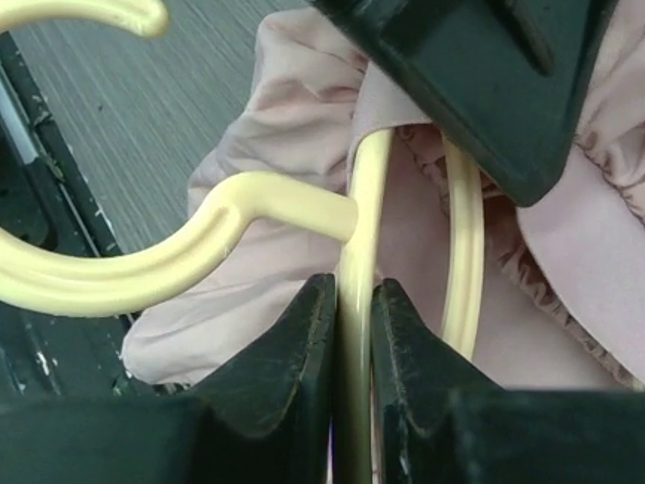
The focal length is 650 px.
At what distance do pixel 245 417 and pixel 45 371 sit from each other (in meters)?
0.301

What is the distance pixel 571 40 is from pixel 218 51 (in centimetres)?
32.7

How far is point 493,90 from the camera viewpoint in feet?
0.403

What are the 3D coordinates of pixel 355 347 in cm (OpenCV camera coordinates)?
(0.6, 2.0, 12.2)

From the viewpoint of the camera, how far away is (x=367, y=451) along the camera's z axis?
0.380ft

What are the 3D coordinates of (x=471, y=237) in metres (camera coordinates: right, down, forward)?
(0.035, -0.001, 0.147)

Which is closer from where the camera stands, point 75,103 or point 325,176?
point 325,176

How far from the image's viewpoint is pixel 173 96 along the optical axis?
16.13 inches

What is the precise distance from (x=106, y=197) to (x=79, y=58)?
4.87 inches

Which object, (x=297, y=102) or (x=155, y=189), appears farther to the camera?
(x=155, y=189)

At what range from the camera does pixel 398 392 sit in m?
0.082

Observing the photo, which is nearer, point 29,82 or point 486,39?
point 486,39

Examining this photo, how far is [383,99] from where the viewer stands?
0.455 ft

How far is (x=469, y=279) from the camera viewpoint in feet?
0.472

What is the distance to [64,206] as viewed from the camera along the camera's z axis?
15.20 inches

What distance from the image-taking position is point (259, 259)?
0.280 meters

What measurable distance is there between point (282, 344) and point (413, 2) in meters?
0.060
